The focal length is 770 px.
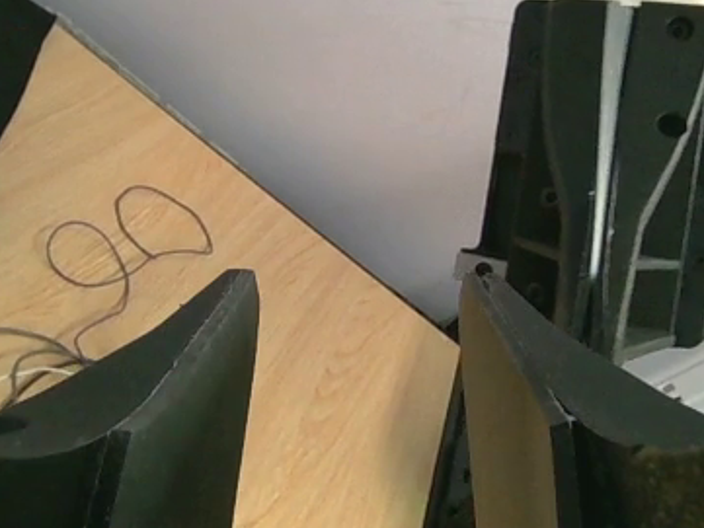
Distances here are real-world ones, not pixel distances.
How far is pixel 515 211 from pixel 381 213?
2.055ft

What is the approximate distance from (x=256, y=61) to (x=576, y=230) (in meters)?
0.683

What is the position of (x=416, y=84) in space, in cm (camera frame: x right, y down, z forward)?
(6.8, -18.8, 79.0)

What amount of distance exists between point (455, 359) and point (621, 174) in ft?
2.085

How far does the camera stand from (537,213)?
236 millimetres

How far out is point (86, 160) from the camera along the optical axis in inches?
26.31

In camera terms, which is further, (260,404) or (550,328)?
(260,404)

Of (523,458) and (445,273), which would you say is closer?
(523,458)

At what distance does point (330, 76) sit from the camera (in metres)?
0.807

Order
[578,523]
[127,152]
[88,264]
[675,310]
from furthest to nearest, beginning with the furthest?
[127,152] → [88,264] → [675,310] → [578,523]

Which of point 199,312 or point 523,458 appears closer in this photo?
point 523,458

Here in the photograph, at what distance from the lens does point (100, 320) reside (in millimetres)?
563

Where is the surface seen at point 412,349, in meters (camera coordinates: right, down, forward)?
(0.061, 0.086, 0.784)

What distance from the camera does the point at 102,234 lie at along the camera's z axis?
0.621 m

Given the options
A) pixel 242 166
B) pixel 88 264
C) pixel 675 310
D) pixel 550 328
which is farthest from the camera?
pixel 242 166

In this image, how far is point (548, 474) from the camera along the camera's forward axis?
75 millimetres

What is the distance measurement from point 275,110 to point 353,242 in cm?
17.7

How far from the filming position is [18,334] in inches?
20.15

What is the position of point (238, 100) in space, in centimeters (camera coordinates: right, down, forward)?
(-12.6, -18.4, 84.3)

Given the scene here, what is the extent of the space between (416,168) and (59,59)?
0.384 metres

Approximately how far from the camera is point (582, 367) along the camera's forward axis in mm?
95

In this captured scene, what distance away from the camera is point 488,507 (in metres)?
0.111

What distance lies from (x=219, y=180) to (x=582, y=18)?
1.920 feet
